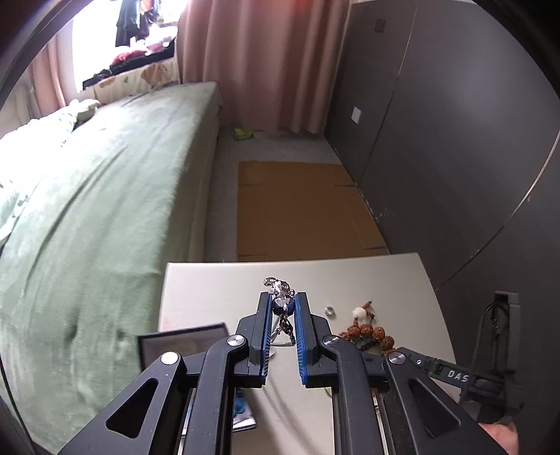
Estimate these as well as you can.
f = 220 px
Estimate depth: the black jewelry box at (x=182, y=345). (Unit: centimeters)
20.3 centimeters.

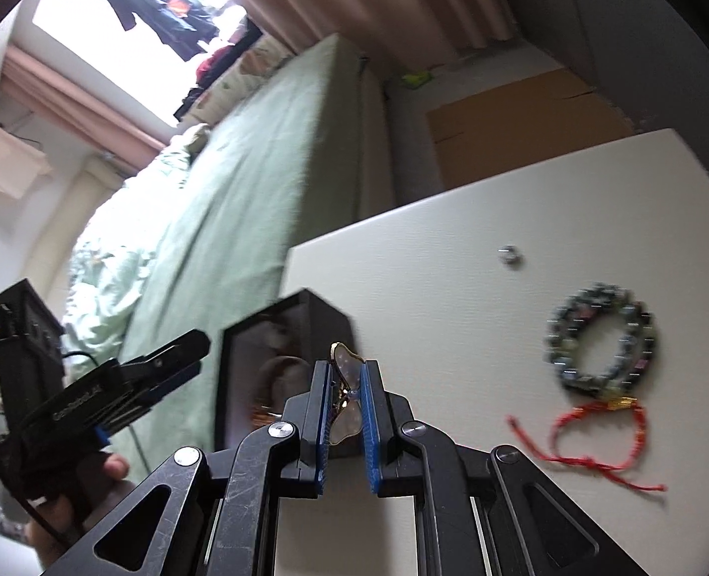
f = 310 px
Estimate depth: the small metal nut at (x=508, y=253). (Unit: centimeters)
20.4 centimeters.

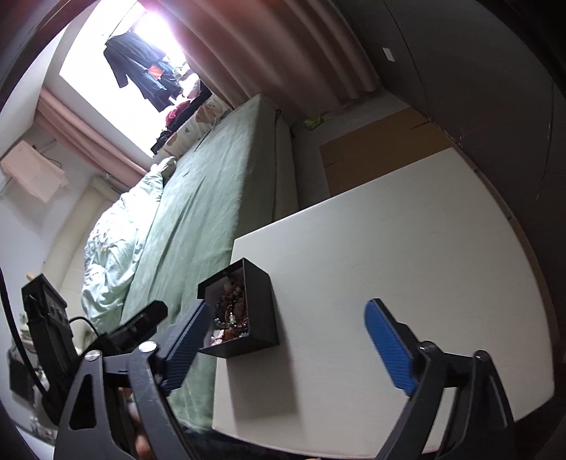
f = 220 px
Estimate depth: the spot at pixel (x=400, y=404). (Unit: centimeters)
14.6 centimeters.

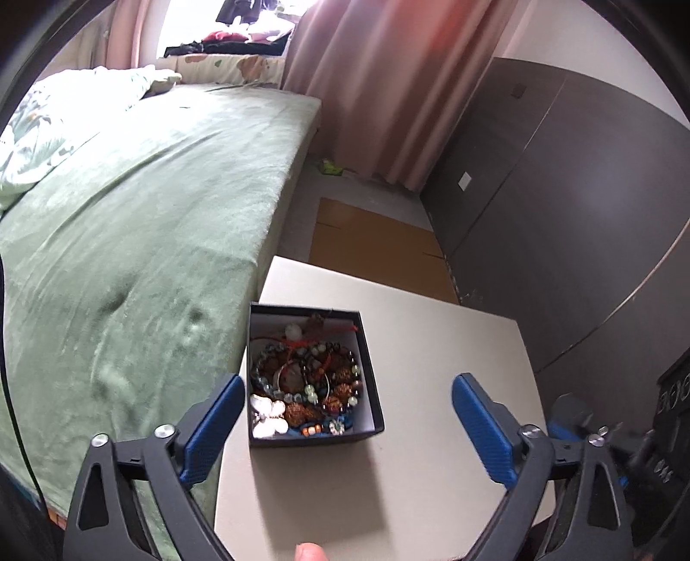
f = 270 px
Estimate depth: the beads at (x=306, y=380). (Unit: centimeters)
22.9 centimeters.

